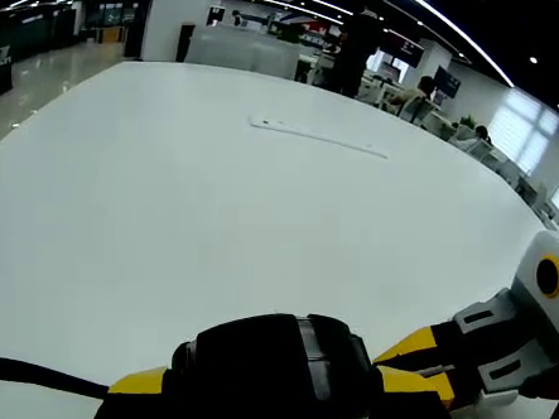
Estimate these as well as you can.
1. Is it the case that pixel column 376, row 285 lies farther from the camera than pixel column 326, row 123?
nope
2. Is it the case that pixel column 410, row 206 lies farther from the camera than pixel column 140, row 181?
yep
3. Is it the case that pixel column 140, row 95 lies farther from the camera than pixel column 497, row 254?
yep
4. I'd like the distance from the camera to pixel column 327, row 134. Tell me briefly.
Roughly 0.531 metres.
